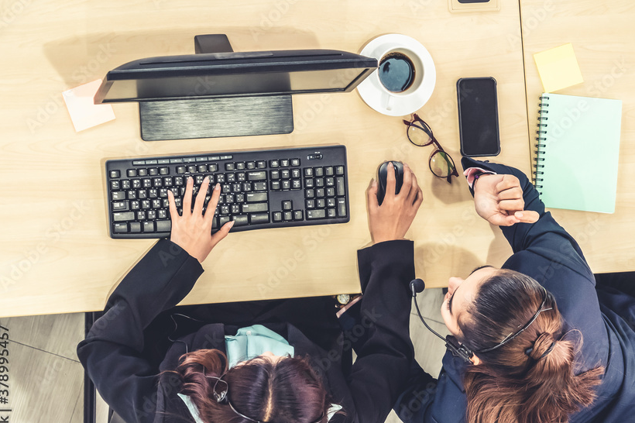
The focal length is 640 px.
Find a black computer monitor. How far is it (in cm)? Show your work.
Pixel: (228, 88)
Opposite edges: (94, 100), (377, 65)
Span in pixels = √((377 − 94)² + (100 − 65)²) = 285 px
Physical span ≈ 48.0 cm
Depth = focal length × physical span / span in pixels = 640 × 48.0 / 285 = 107.8 cm
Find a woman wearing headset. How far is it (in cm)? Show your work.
Pixel: (254, 358)
Opposite edges: (98, 388), (407, 328)
Span in pixels = √((407 − 98)² + (388 − 328)²) = 315 px
Physical span ≈ 56.1 cm
Depth = focal length × physical span / span in pixels = 640 × 56.1 / 315 = 114.0 cm
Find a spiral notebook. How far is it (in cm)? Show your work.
Pixel: (577, 153)
Opposite edges: (574, 95), (580, 208)
Span in pixels = √((580 − 574)² + (208 − 95)²) = 113 px
Physical span ≈ 21.5 cm
Depth = focal length × physical span / span in pixels = 640 × 21.5 / 113 = 121.8 cm
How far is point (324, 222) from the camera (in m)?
1.169
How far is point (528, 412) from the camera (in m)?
1.080
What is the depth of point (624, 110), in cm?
122.2
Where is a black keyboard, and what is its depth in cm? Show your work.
Pixel: (239, 194)
Opposite edges: (107, 194), (346, 183)
Span in pixels = √((346 − 107)² + (194 − 183)²) = 239 px
Physical span ≈ 43.1 cm
Depth = focal length × physical span / span in pixels = 640 × 43.1 / 239 = 115.4 cm
